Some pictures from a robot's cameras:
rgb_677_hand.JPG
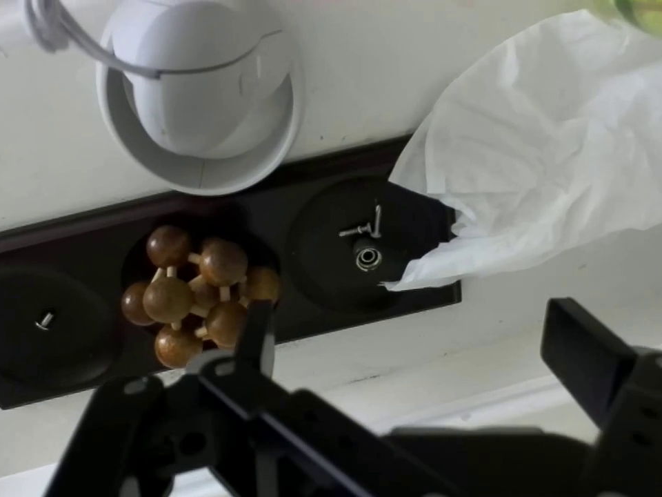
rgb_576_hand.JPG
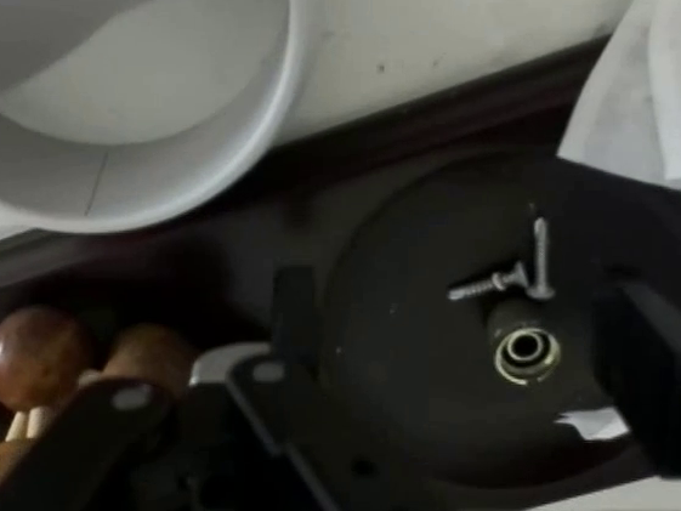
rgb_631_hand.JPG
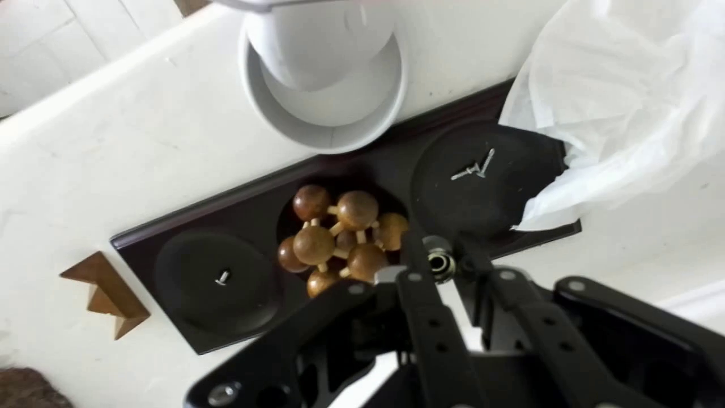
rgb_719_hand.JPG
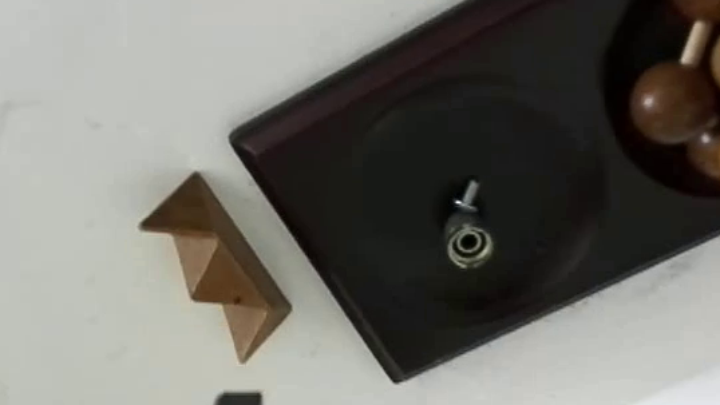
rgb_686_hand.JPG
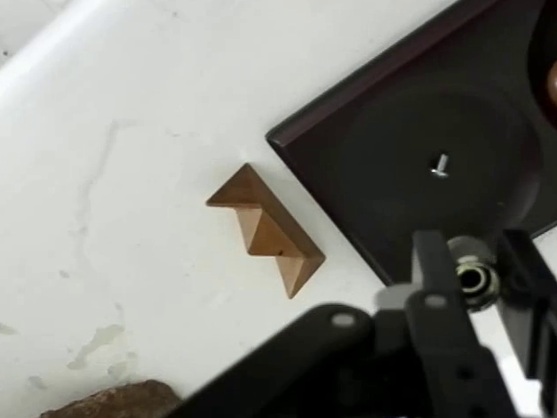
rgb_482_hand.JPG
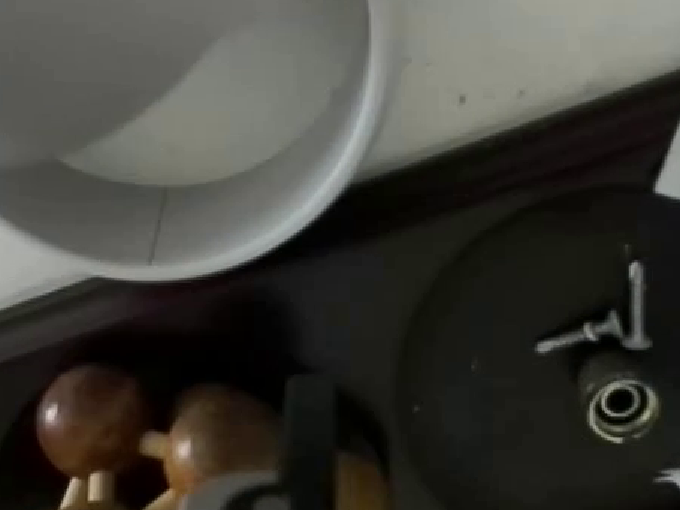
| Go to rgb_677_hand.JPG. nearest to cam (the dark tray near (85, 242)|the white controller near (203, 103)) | The white controller. |
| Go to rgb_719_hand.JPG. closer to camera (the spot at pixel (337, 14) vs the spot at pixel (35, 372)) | The spot at pixel (337, 14). |
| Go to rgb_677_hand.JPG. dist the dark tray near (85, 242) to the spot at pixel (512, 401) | 248 millimeters. |
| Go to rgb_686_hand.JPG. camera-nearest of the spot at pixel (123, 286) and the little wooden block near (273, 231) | The little wooden block near (273, 231). |
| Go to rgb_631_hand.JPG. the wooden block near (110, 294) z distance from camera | 293 millimeters. |
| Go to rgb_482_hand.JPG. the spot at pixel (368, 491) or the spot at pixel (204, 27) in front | The spot at pixel (204, 27). |
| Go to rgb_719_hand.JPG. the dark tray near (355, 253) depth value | 330 millimeters. |
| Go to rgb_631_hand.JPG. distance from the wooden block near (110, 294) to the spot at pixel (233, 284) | 85 millimeters. |
